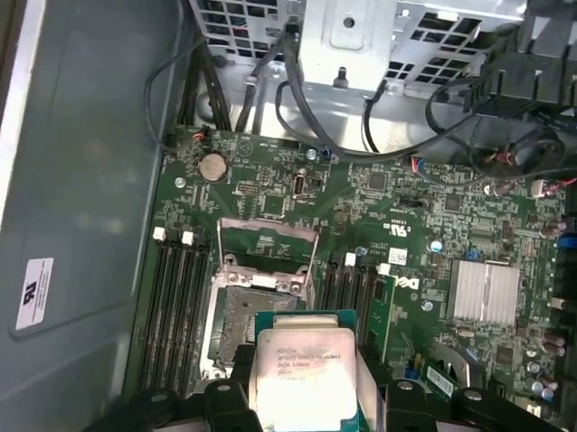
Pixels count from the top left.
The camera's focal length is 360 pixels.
Q1. What's the camera's distance to the finned heat sink at <487, 292>? Round it.
A1. 0.25 metres

Q2. Tell me the distance between the surface at <152, 45> and the finned heat sink at <487, 292>. Round it.
A2. 0.28 metres

Q3. Using depth, how far is the surface at <41, 356> from the surface at <569, 284>? Round it.
A3. 0.33 metres

Q4. Under 0.1 metres from the camera, the surface at <557, 172>? True or false?
A4. False

Q5. I need to know which is nearer the camera, the surface at <222, 178> or the surface at <41, 356>.
A5. The surface at <41, 356>

Q6. The surface at <222, 178> is how far from the surface at <280, 368>? Round it.
A6. 0.15 metres

Q7. In this image, which is closer: the surface at <152, 45> or the surface at <280, 368>?
A7. The surface at <280, 368>

Q8. The surface at <176, 233> is how far from the camera? Round it.
A8. 0.25 metres

